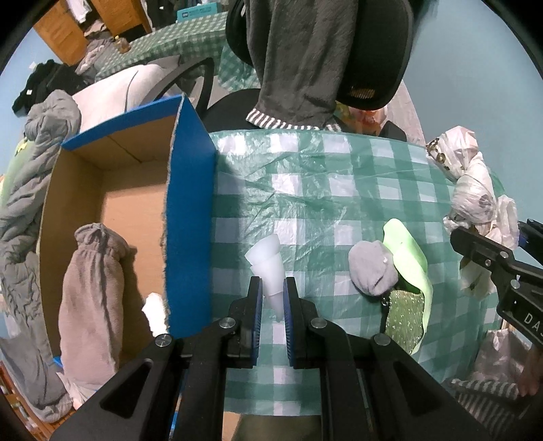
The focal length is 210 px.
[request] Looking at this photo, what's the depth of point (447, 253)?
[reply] Approx. 22.2 centimeters.
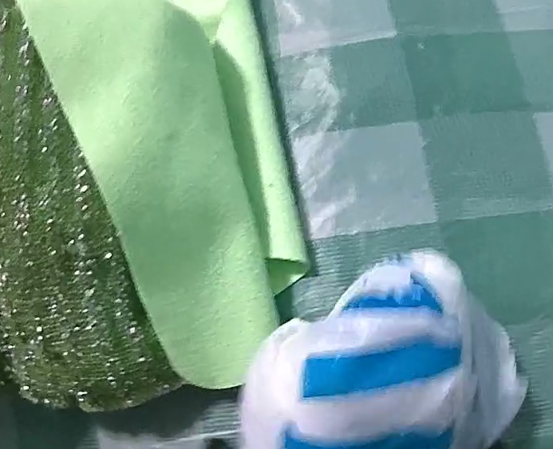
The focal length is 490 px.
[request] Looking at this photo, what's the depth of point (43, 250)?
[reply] Approx. 11.0 centimeters.
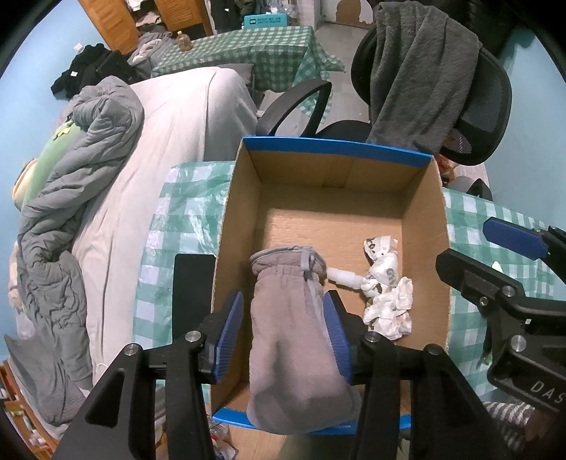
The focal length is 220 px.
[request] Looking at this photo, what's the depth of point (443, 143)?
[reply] Approx. 43.8 centimeters.
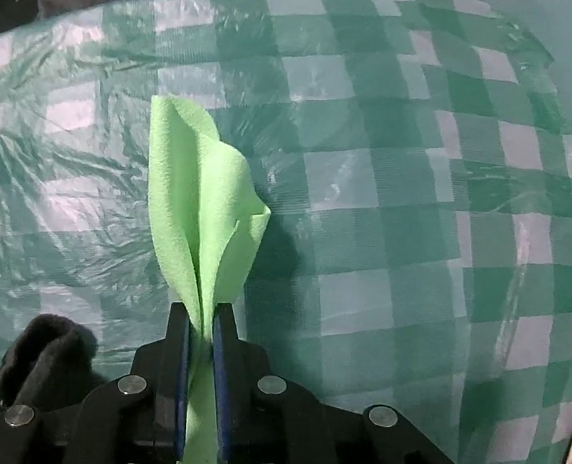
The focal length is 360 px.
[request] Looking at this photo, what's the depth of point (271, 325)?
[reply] Approx. 16.4 centimeters.
